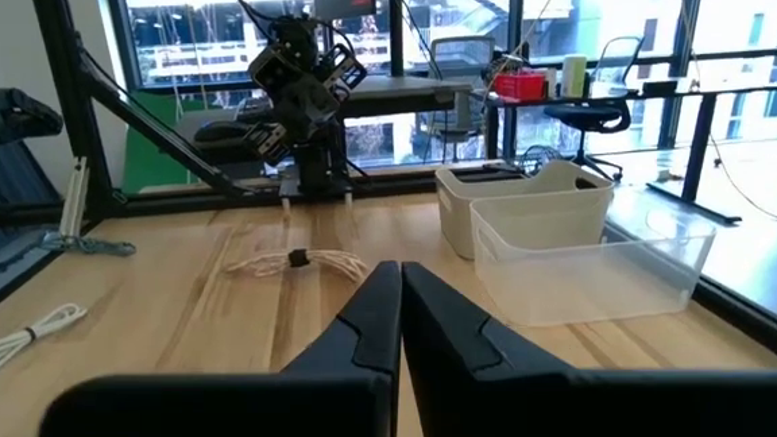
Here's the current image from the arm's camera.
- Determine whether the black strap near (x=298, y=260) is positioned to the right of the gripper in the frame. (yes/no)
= no
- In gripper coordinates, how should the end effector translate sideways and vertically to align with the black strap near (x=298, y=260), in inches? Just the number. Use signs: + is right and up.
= -3.5, -7.5
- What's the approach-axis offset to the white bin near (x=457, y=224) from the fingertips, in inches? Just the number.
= 15.3
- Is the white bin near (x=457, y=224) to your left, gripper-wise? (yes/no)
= no
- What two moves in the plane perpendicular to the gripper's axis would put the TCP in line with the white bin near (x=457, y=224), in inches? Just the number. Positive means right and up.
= 4.0, -6.1
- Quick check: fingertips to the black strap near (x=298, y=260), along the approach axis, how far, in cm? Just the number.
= 36.4
